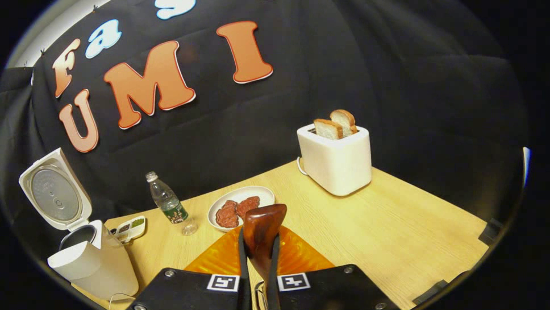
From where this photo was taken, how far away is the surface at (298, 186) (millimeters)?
546mm
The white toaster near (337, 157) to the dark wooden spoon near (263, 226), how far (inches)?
11.9in
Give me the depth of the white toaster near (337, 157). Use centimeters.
37.5cm
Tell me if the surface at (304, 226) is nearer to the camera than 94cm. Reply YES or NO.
YES
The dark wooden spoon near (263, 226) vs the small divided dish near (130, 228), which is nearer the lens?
the dark wooden spoon
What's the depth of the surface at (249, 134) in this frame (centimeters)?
69.9cm
